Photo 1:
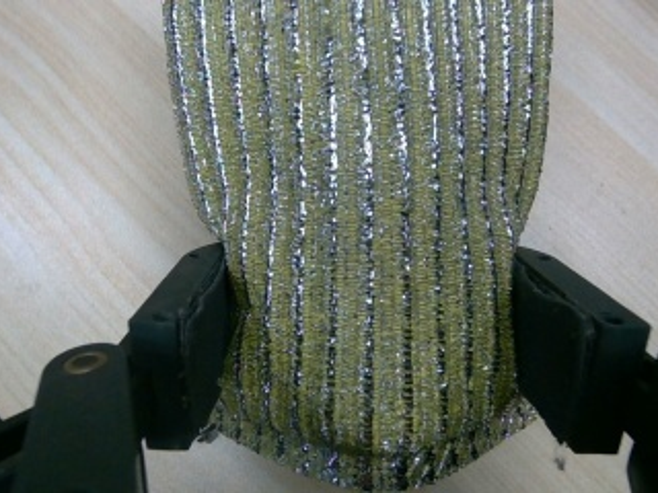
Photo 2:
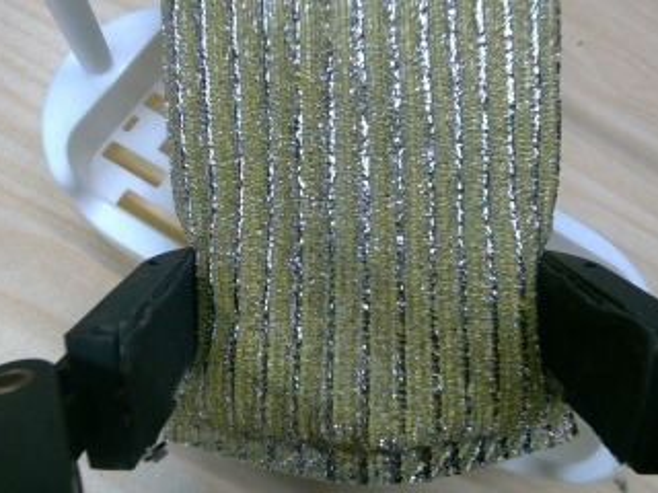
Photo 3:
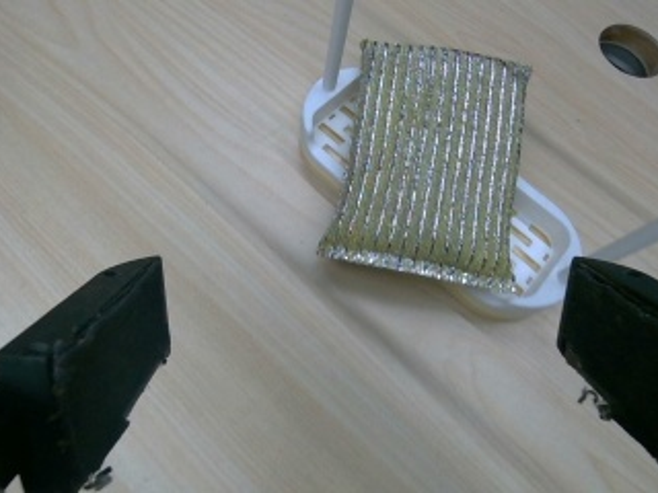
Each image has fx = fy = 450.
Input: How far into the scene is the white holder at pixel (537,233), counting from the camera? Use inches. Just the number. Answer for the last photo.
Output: 9.4
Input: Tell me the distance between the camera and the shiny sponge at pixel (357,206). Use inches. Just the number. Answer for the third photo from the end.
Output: 3.1
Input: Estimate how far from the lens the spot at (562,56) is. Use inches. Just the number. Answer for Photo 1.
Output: 5.9
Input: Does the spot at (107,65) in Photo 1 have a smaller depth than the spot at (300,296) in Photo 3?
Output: yes
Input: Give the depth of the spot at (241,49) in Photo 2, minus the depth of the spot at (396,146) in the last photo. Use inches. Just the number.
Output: -5.8
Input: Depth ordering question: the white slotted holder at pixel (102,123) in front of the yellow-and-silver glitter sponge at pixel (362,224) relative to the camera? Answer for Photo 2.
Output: no
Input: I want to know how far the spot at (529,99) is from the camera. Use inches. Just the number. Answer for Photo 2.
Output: 3.3
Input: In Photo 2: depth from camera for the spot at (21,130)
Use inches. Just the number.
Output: 5.0
